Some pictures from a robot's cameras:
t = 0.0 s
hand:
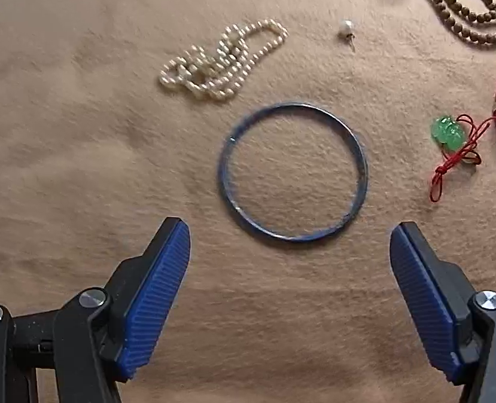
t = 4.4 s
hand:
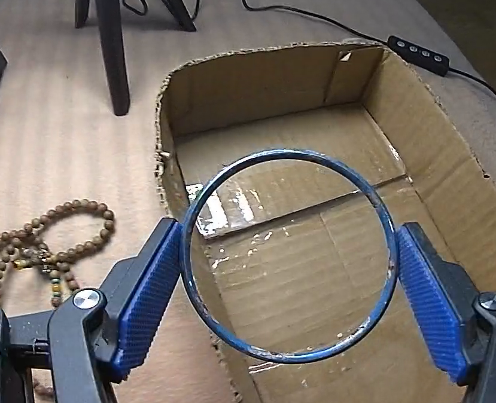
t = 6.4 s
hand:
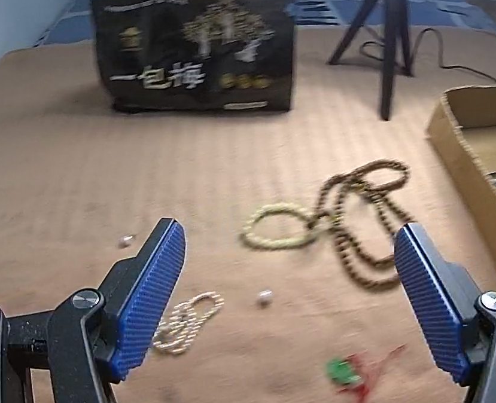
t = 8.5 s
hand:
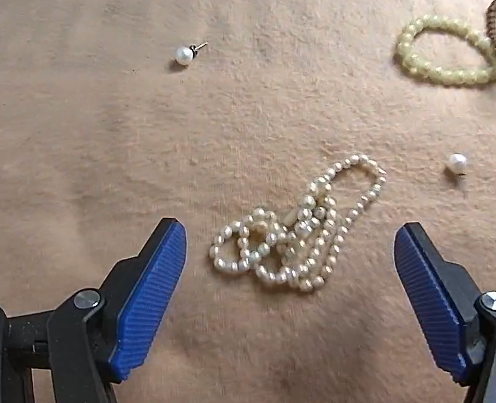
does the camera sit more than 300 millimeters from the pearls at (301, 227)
no
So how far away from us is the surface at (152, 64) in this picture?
160 millimeters
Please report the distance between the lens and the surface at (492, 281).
129 millimeters
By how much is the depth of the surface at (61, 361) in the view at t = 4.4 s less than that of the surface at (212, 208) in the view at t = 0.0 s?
107 millimeters
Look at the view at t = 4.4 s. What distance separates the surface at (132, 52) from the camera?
297 millimeters
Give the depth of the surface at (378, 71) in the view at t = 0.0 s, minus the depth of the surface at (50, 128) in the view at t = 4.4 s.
-67 millimeters
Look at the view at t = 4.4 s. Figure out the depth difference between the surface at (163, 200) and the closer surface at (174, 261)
52 millimeters
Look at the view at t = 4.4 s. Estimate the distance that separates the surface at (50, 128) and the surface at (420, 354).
298 millimeters
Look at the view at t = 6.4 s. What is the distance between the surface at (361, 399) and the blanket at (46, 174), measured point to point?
379 millimeters
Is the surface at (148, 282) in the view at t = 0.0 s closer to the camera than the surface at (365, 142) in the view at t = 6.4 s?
yes
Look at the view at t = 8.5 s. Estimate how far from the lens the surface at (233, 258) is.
134 millimeters
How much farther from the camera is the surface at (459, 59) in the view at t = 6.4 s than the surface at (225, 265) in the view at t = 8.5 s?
371 millimeters
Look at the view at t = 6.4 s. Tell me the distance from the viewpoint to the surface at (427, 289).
87 millimeters
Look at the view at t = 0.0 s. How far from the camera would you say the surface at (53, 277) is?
160 millimeters
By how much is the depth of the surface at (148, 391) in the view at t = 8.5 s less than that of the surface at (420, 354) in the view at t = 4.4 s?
71 millimeters
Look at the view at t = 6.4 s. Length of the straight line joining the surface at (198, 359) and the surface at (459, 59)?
572 millimeters
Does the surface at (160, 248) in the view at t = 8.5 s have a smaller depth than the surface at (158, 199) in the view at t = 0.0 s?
yes
